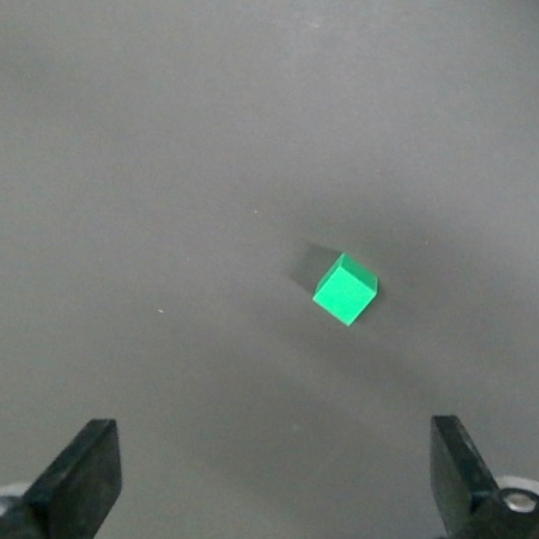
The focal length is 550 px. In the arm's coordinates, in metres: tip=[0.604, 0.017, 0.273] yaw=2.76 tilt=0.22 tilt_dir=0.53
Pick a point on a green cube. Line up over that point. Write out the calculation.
Green cube: at (349, 287)
Where the gripper would land: (346, 235)
Error right in the image ≈ 0.005 m
Error up in the image ≈ -0.034 m
Image right, in the arm's axes = (cos(yaw), sin(yaw)) = (cos(2.76), sin(2.76)) = (-0.928, 0.372)
Image up, in the arm's axes = (-sin(yaw), cos(yaw)) = (-0.372, -0.928)
Move = error right × image right + error up × image up = 0.005 × (-0.928, 0.372) + (-0.034) × (-0.372, -0.928) = (0.008, 0.033) m
Goal = tip + move = (0.604, 0.017) + (0.008, 0.033) = (0.612, 0.050) m
Distance to move = √(0.008² + 0.033²) = 0.034 m
Lined up before moving (within 0.02 m)? 0.034 ≥ 0.02, so no
